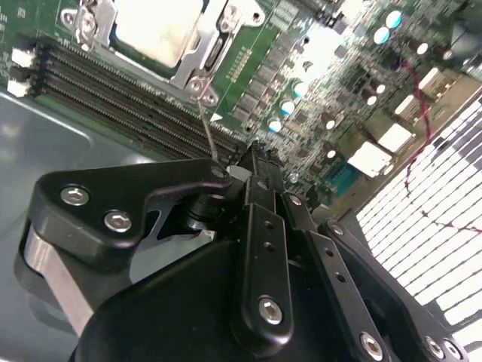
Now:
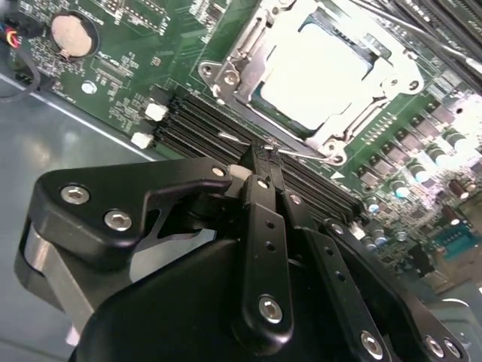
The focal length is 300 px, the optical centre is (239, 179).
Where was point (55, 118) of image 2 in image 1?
out of view
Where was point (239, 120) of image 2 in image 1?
[111, 67]
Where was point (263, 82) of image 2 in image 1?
[115, 24]
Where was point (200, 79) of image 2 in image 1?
[65, 28]
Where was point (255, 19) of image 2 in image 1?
out of view
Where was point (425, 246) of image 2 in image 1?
[319, 187]
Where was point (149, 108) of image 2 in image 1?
[14, 55]
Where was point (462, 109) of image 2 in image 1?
[308, 39]
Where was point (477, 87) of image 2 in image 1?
[313, 15]
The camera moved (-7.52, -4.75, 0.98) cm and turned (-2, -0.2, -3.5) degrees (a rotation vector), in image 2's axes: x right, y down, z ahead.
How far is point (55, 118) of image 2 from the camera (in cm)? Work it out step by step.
In image 1: out of view, so can't triangulate
Depth by eye ≈ 16.5 cm
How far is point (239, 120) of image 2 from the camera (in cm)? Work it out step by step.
In image 1: (111, 67)
Lens distortion: small
With the camera's turn undone = (111, 67) rotated by (2, 0.2, 3.5) degrees = (118, 47)
Parallax in x = 118 - 239 = -121 px
Pixels from centre = 118 - 239 = -121 px
Depth = (focal length * move right - pixels from centre * move ahead) / parallax = (300 * (-7.52) - (-121) * 0.98) / (-121) = (-2256 - (-118.58)) / (-121) = -2137.42 / (-121) = 17.7 cm
